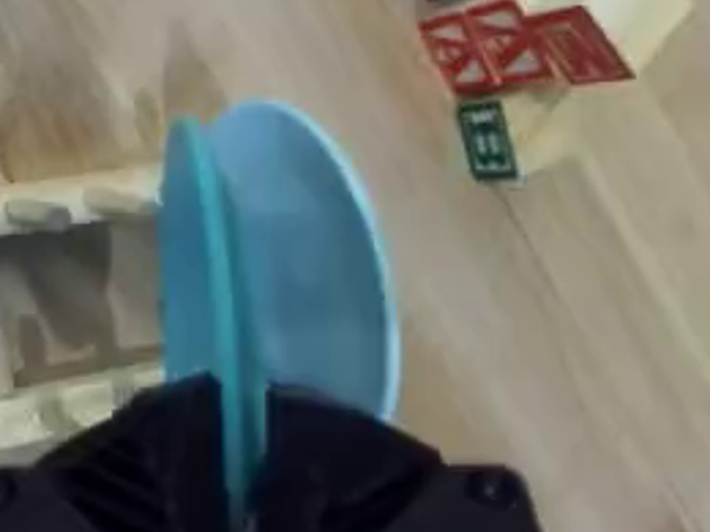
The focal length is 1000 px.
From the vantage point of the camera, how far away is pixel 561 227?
41.9 centimetres

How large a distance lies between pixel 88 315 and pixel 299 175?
0.10 m

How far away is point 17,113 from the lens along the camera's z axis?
316mm

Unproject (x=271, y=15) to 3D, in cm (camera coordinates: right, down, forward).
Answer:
(-3.0, -8.7, 35.4)

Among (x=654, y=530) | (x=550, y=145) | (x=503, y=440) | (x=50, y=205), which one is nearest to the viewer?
(x=50, y=205)

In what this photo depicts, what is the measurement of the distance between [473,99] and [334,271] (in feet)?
0.47

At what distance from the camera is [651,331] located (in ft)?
1.46

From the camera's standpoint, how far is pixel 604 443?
1.441 ft

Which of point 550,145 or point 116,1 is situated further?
point 550,145

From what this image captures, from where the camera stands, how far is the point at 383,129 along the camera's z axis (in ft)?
1.24

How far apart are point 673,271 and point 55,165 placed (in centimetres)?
26.6

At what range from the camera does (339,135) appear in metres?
0.37

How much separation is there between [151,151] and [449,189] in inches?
4.67

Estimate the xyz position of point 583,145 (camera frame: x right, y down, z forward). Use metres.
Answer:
(0.090, -0.048, 0.420)

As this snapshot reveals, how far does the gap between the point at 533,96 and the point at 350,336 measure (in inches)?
5.88

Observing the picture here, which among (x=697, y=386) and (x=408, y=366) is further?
(x=697, y=386)

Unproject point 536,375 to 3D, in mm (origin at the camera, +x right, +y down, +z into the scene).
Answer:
(73, 45, 419)

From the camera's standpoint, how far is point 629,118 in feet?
1.41

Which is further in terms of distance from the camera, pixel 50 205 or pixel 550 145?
pixel 550 145

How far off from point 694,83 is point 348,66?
161 mm

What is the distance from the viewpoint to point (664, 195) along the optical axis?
0.44 meters

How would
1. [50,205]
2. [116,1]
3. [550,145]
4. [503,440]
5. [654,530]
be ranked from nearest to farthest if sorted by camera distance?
[50,205] → [116,1] → [550,145] → [503,440] → [654,530]

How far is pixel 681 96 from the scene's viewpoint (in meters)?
0.44
